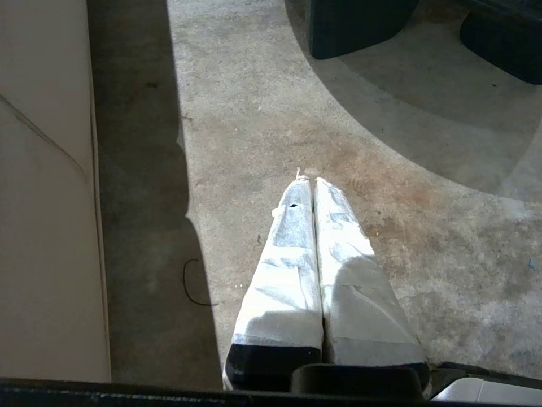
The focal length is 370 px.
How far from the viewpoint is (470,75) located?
0.835 m

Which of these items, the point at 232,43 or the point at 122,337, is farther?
the point at 232,43

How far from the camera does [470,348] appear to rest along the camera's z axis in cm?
64.6

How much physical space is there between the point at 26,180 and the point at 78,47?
299 millimetres

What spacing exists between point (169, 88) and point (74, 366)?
1.889 ft

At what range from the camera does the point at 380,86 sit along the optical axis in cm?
80.7

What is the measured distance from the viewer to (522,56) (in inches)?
31.33

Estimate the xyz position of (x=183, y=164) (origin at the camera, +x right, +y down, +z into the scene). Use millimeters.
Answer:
(-172, -75, 719)

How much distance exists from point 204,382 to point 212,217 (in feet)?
0.935

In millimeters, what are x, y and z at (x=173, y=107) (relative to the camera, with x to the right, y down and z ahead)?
(-201, -196, 756)

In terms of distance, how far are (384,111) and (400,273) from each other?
0.348 meters

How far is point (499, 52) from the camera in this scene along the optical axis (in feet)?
2.686

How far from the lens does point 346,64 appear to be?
82.1cm

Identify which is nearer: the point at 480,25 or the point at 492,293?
the point at 492,293

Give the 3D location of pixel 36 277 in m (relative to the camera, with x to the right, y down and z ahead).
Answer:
(-0.197, 0.062, 0.308)

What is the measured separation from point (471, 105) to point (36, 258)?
0.858 metres

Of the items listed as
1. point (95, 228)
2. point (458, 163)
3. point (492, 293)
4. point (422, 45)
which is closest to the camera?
point (95, 228)

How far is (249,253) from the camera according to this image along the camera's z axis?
0.674m

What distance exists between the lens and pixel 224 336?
62.5 centimetres

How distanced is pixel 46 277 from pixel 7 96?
16.1 cm

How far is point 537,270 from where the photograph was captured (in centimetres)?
69.9

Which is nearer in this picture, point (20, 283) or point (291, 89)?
point (20, 283)

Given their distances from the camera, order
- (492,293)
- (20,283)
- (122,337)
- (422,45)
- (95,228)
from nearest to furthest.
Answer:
(20,283) < (95,228) < (122,337) < (492,293) < (422,45)
